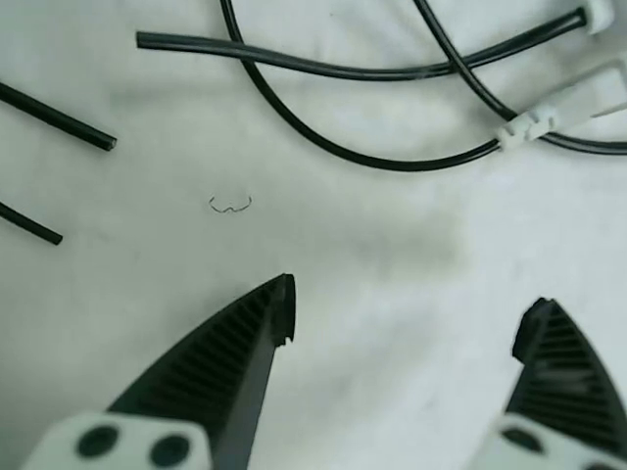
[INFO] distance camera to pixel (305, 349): 14.0 cm.
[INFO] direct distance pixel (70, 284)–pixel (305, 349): 7.4 cm.
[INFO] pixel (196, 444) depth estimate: 7.2 cm.
